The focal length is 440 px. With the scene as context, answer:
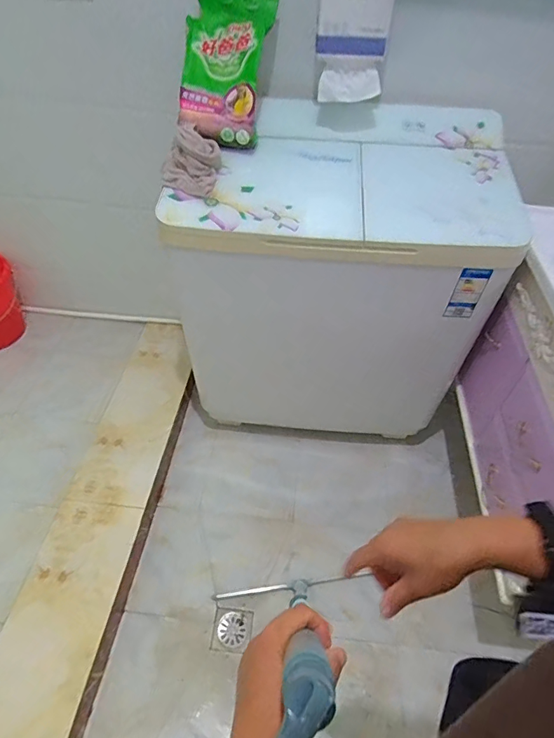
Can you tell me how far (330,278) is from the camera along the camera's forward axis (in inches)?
39.11

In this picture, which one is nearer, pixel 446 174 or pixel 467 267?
pixel 467 267

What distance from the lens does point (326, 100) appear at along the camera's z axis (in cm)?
107.9

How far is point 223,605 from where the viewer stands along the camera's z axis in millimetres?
1191

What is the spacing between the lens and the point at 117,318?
1832 millimetres

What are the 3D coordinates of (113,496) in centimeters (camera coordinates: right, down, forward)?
(-47.5, 37.0, 127.4)

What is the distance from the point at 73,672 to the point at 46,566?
0.260 metres

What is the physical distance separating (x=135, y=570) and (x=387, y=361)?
90.6 cm

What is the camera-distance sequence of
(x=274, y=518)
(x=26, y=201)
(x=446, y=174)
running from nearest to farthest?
(x=446, y=174), (x=274, y=518), (x=26, y=201)

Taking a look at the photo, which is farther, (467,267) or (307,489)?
(307,489)

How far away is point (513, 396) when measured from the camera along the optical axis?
97.3 cm

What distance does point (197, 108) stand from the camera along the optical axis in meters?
1.041

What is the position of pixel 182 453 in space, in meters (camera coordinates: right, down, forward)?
(-0.319, 0.287, 1.481)

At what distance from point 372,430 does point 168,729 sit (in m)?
0.960

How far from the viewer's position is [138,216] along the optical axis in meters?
1.664

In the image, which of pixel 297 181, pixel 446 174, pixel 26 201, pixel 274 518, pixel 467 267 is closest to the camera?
pixel 467 267

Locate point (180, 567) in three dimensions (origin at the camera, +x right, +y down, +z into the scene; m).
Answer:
(-0.274, 0.566, 1.250)

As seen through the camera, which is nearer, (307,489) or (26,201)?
(307,489)

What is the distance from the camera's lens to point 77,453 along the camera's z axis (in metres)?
1.392

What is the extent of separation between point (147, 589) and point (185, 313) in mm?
767

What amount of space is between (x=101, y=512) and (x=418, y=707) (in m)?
0.944

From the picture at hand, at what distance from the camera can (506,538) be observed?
0.377 meters

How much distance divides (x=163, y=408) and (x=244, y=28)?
41.52 inches
